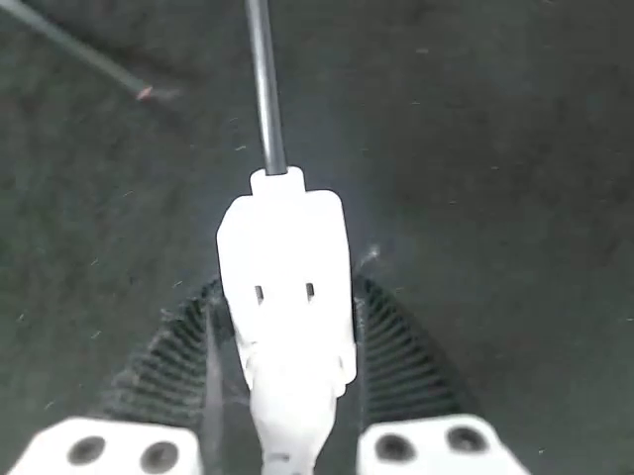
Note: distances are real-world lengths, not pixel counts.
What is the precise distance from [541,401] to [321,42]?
221 mm

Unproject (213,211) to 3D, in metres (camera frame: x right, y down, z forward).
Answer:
(-0.044, -0.009, 0.200)

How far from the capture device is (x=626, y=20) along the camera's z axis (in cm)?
19.9

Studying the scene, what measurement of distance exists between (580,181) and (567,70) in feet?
0.172

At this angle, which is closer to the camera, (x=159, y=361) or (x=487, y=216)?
(x=159, y=361)

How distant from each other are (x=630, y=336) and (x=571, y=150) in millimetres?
112

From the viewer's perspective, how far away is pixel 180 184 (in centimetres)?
19.6

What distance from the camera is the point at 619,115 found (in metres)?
0.211

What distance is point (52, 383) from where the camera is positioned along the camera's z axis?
8.55 inches

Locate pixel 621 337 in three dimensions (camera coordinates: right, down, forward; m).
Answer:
(0.168, 0.058, 0.243)

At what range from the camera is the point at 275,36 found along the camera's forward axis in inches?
7.23

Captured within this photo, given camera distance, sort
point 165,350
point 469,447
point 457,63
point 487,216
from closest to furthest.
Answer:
point 469,447, point 165,350, point 457,63, point 487,216

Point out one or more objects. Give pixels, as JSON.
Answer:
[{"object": "black cord", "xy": [267, 104]}]

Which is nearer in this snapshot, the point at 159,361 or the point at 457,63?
the point at 159,361

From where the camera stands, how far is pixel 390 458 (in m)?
0.076

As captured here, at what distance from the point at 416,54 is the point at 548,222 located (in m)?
0.105

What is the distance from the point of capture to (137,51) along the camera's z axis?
0.180 m

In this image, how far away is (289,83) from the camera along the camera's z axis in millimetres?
189
